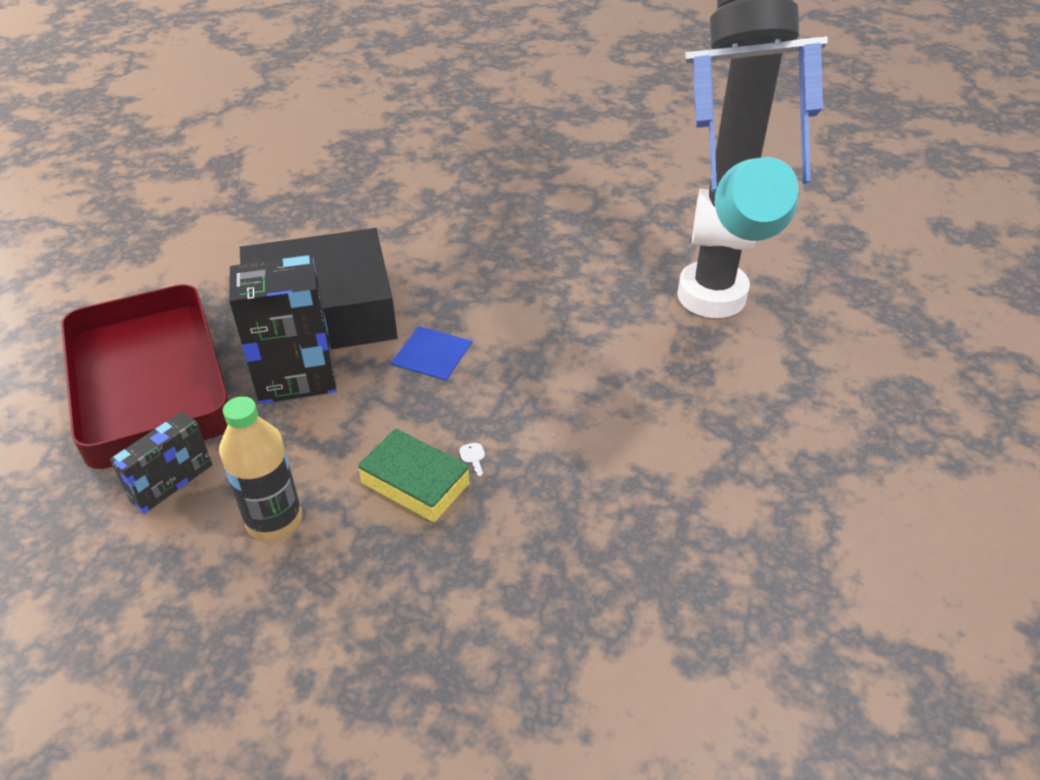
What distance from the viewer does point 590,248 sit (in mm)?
1338

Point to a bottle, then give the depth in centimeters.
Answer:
[258, 472], 88.5 centimeters

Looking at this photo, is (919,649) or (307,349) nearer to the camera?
(919,649)

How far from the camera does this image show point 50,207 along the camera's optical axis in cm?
142.0

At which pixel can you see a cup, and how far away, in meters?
(757, 198), 0.730 meters

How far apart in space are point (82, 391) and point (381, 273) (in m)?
0.398

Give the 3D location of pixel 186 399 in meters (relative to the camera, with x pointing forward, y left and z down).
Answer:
(1.108, 0.410, 0.011)

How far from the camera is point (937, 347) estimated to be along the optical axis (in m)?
1.179

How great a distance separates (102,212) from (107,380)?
16.03 inches

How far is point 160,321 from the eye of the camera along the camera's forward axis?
1215 mm

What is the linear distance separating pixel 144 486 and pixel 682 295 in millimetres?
716

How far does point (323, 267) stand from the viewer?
1.189 meters

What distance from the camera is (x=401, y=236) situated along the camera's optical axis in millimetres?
1362

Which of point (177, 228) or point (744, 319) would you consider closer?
point (744, 319)

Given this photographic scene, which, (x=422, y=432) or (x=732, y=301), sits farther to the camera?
(x=732, y=301)

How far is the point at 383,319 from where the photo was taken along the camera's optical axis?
3.816 feet

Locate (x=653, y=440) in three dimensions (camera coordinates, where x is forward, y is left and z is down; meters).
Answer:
(1.061, -0.158, 0.060)

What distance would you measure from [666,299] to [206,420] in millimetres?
624

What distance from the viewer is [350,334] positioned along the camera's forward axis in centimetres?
116.7
